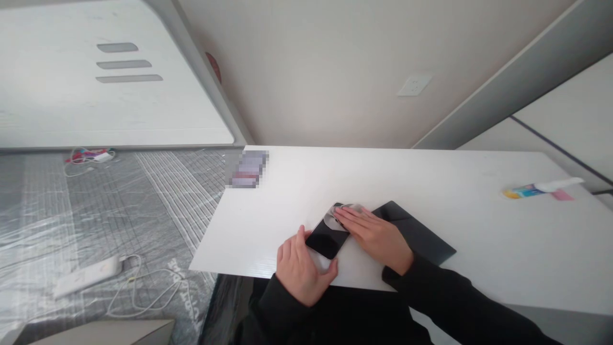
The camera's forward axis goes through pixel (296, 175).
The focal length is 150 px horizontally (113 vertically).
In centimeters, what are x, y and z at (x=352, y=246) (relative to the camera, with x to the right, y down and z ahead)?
(11.5, 19.5, 31.4)

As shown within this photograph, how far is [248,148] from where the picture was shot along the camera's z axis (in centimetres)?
51.4

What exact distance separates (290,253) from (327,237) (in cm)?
41.1

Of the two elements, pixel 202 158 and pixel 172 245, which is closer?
pixel 172 245

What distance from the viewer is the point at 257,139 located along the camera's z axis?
85.9cm

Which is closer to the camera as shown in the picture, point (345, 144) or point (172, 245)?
point (172, 245)

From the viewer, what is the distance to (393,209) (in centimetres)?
35.1

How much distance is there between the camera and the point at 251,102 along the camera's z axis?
686mm

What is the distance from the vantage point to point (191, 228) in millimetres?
539

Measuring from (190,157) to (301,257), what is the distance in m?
0.793

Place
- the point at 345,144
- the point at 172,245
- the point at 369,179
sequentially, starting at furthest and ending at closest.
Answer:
the point at 345,144
the point at 172,245
the point at 369,179

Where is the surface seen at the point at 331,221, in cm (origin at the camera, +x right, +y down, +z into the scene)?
(7.4, 13.2, 32.7)

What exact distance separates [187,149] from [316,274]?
91.2cm

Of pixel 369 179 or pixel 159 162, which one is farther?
pixel 159 162

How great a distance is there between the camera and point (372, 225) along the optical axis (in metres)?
0.284

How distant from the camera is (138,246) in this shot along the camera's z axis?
516 mm

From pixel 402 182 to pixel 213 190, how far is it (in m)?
0.670

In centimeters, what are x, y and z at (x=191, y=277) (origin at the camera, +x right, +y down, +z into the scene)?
(-30.7, 39.7, 44.3)

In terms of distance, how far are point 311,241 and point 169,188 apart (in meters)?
0.683

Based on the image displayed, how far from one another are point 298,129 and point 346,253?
0.736 metres

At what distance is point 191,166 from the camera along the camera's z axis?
72.1 centimetres

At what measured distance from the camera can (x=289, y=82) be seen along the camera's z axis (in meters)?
0.630

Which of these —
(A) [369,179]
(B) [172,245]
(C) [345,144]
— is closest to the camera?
(A) [369,179]
